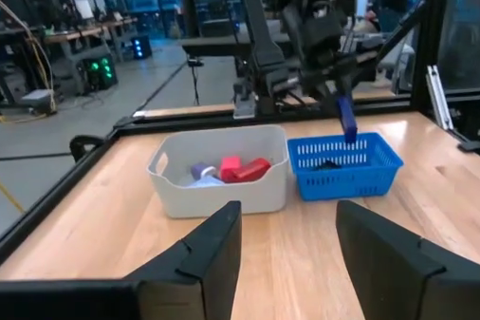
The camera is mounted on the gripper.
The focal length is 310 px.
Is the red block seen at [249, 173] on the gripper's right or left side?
left
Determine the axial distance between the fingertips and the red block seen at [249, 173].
Around 32.5 cm forward.
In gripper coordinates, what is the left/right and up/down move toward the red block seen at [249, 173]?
The gripper should go 2.6 cm left and 12.3 cm down.
